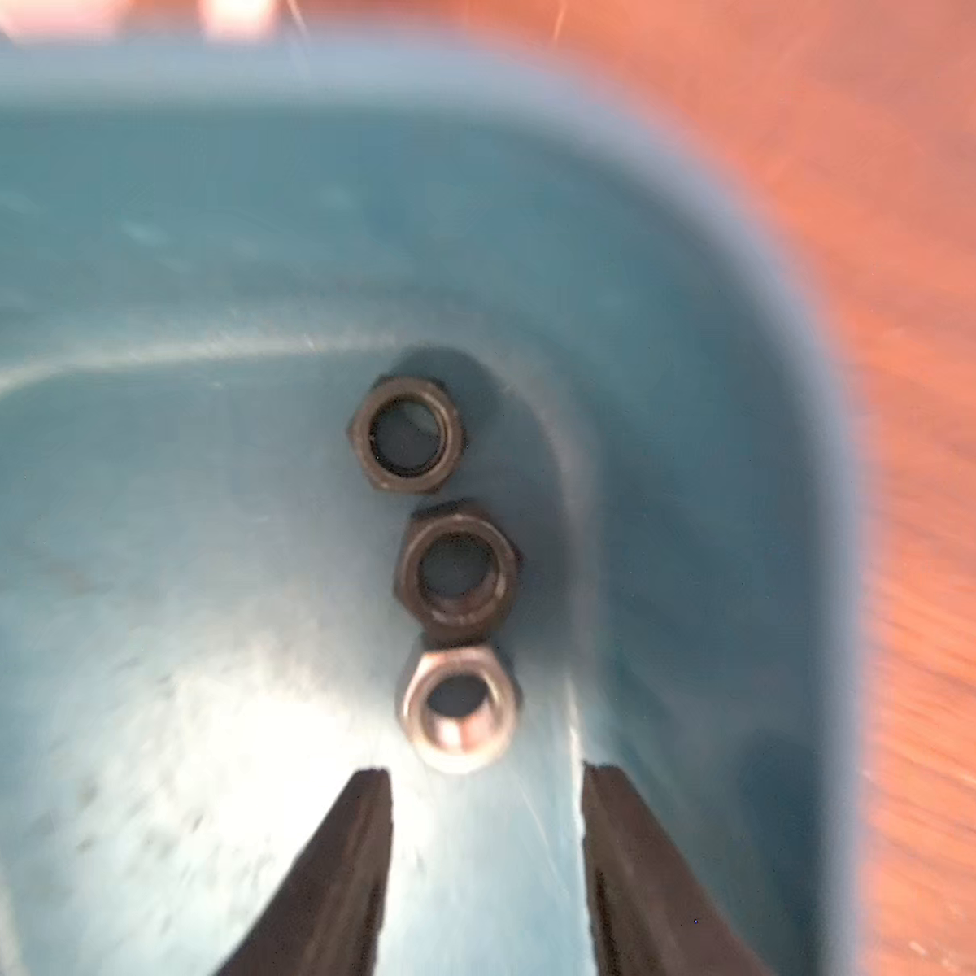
Lining up the fingers on the black nut near [406, 436] means moving them 2 cm to the left and 5 cm up.
The approach depth from the fingertips to the silver nut near [460, 709] is about 3 cm.
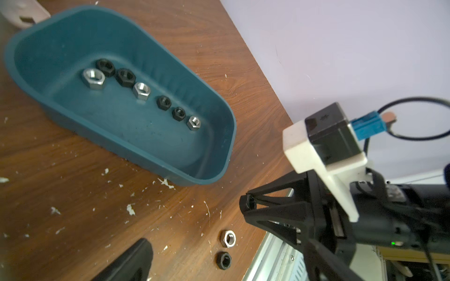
Lining up the fingers on the loose black nut near [224, 260] means moving them 0 cm to the left and 17 cm down.
The approach depth from the fingertips to the loose black nut near [224, 260] is about 9 cm.
